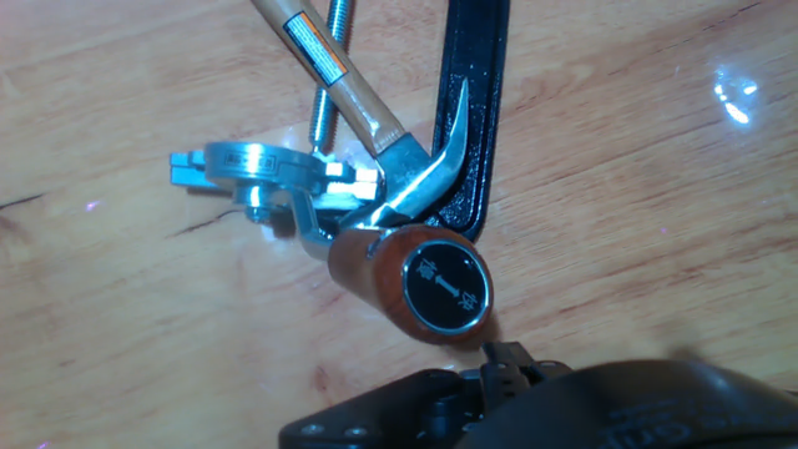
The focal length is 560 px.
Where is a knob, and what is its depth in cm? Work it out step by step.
Pixel: (417, 281)
Edges: (386, 315), (448, 229)
Apparent size = √((448 - 386)² + (315 - 229)²) = 106 px
Actual size ≈ 3.8 cm
Depth = focal length · actual size / apparent size = 560 · 3.8 / 106 = 20.1 cm
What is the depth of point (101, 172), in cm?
43.4
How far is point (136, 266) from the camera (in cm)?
42.7
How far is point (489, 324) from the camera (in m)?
0.418
